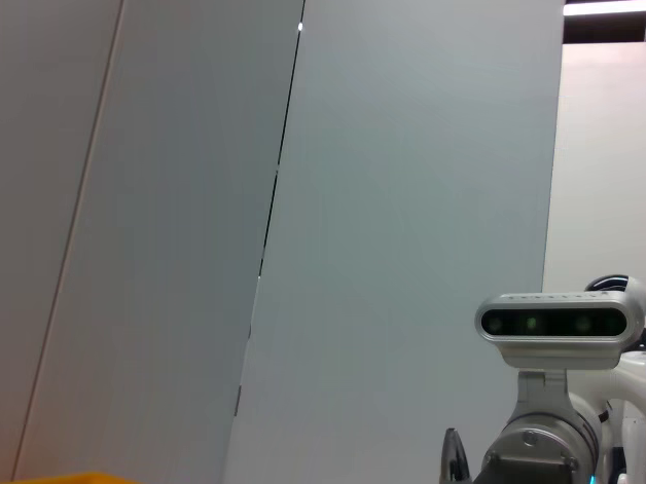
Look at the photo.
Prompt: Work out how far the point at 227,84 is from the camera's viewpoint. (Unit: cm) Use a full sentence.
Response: Measured from the camera, the point at 227,84 is 82.6 cm away.

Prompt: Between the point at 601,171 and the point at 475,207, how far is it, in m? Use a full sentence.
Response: distance from the point at 475,207 to the point at 601,171 is roughly 2.208 m

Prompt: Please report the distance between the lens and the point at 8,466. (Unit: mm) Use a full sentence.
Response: The point at 8,466 has a depth from the camera of 528 mm.

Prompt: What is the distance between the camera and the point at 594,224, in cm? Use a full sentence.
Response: The point at 594,224 sits 275.9 cm from the camera.

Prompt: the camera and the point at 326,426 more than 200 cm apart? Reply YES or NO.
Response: NO

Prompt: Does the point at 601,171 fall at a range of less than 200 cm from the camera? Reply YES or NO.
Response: NO

